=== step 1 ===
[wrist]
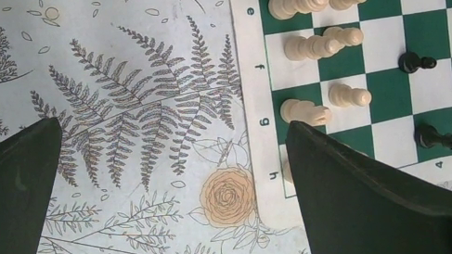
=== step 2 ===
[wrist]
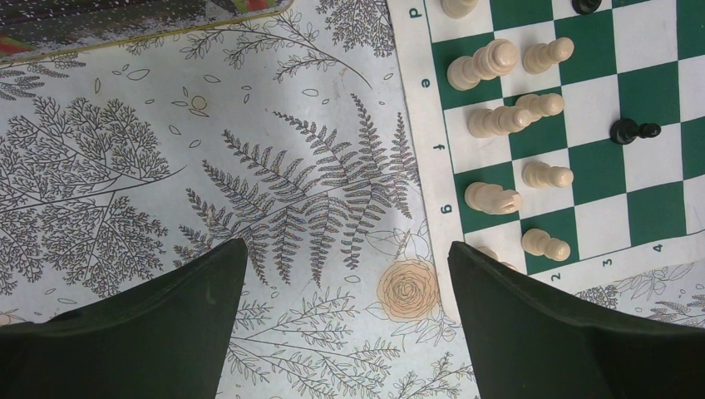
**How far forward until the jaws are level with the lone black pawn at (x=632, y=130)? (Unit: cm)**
8.6 centimeters.

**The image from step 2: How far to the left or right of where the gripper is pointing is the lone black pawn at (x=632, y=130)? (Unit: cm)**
Probably 16.7 centimeters right.

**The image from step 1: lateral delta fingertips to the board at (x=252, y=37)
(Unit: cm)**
It's 4.8 centimeters right.

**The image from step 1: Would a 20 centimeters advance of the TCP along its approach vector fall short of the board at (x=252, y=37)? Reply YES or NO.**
NO.

